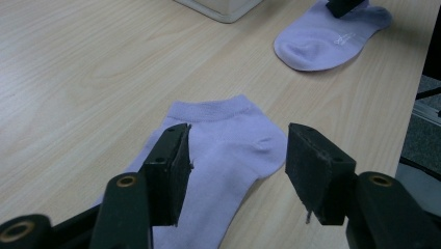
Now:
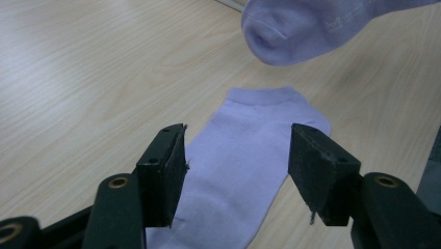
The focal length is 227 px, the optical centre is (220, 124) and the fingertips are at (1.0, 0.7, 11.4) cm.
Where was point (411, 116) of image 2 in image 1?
[377, 121]
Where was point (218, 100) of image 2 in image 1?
[158, 117]
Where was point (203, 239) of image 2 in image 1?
out of view
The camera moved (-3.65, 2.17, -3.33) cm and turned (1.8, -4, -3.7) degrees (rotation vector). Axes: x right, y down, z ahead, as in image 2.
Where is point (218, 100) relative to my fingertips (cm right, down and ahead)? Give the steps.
In image 1: (158, 117)
Lens distortion: small
Corrected for the turn = (158, 117) rotated by (-1.8, 4, 3.7) degrees = (175, 121)
Shift in x = 175 - 218 = -43 px
Pixels from centre = 175 - 220 = -45 px
Depth = (focal length * move right - pixels from centre * move ahead) / shift = (227 * (-3.65) - (-45) * (-3.33)) / (-43) = (-828.55 - 149.85) / (-43) = -978.4 / (-43) = 22.8 cm
Right of the camera = (x - centre x) * depth / focal length = (218 - 220) * 22.8 / 227 = -0.2 cm
Down from the camera = (y - centre y) * depth / focal length = (100 - 124) * 22.8 / 227 = -2.4 cm
Offset = (right, down, depth) - fingertips = (-0.2, -2.4, 22.8) - (1.0, 0.7, 11.4) = (-1.2, -3.1, 11.4) cm
Between the fingers? no
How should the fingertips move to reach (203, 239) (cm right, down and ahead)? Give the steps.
In image 1: out of view, so can't triangulate
Estimated depth ~ 15.3 cm
Right of the camera = (x - centre x) * depth / focal length = (203 - 220) * 15.3 / 227 = -1.1 cm
Down from the camera = (y - centre y) * depth / focal length = (239 - 124) * 15.3 / 227 = 7.8 cm
Offset = (right, down, depth) - fingertips = (-1.1, 7.8, 15.3) - (1.0, 0.7, 11.4) = (-2.1, 7.1, 3.9) cm
Between the fingers? no
